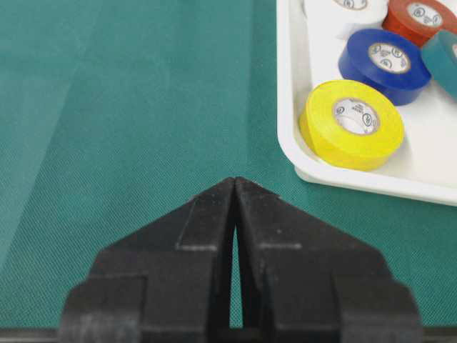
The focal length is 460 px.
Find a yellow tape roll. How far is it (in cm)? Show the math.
Pixel: (352, 124)
Edges: (306, 103), (396, 148)
Size in pixels = √((396 − 306)² + (148 − 103)²) = 101 px
True size ≈ 6.4 cm
Distance from the camera = focal length × true size ÷ size in pixels = 460 × 6.4 ÷ 101 = 29.1 cm
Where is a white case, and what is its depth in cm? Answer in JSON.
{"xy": [300, 153], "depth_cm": 26.8}
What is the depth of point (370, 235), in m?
0.28
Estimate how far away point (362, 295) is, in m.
0.08
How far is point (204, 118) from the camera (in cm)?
31.7
